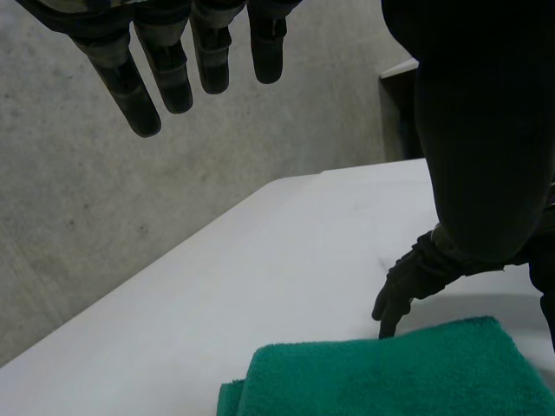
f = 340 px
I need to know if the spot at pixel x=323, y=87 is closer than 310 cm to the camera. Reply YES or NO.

YES

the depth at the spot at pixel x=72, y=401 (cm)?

39.0 cm

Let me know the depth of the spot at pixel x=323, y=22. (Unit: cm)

129.2 cm

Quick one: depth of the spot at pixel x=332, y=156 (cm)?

131.9 cm

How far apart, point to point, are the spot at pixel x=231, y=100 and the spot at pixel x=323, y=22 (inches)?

24.9 in

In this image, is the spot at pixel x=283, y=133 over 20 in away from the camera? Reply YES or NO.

YES

